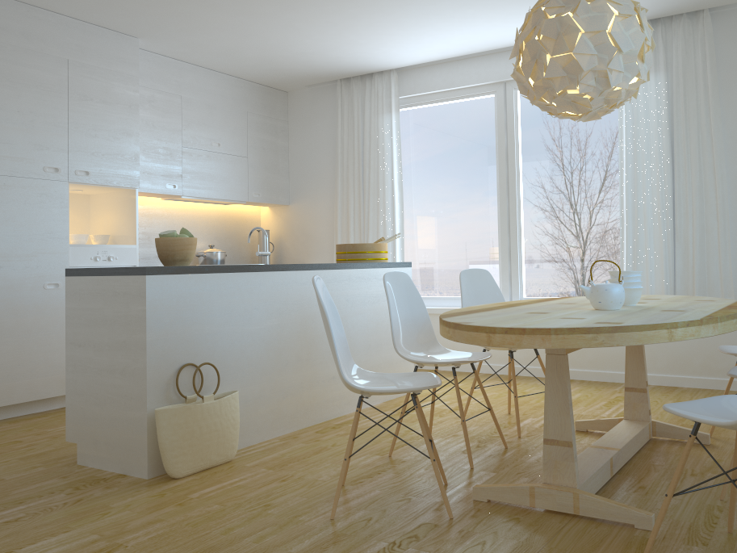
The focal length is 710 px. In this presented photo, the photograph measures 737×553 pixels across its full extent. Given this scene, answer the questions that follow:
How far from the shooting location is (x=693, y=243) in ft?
16.6

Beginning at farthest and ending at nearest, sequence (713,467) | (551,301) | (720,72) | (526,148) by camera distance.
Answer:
(526,148) > (720,72) > (551,301) > (713,467)

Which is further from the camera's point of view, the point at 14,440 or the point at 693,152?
the point at 693,152

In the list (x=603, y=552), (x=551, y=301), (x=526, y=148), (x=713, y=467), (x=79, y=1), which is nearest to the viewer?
(x=603, y=552)

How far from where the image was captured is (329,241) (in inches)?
273

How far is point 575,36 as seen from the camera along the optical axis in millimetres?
2969

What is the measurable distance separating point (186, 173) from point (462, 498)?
4106mm

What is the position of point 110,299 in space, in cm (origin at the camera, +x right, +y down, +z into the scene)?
(-121, 11, 339)

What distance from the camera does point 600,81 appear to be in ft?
9.95

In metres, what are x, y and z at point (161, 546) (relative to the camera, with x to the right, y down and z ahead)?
(-0.70, 0.91, 2.49)

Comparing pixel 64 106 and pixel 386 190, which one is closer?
pixel 64 106

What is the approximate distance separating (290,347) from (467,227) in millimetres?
2632

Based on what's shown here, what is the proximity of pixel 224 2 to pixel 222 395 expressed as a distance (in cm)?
266

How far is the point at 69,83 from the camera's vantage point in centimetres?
492

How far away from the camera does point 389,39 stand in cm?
553

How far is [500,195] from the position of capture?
19.7ft

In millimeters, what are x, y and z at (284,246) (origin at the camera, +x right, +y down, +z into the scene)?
(-849, -305, 7249)

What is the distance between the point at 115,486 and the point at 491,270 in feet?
12.3

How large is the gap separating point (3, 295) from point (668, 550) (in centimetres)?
402

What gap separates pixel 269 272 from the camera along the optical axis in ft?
12.9

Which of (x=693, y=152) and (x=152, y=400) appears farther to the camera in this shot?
(x=693, y=152)

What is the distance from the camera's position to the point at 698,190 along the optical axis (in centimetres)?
502

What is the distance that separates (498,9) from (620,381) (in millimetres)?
2899
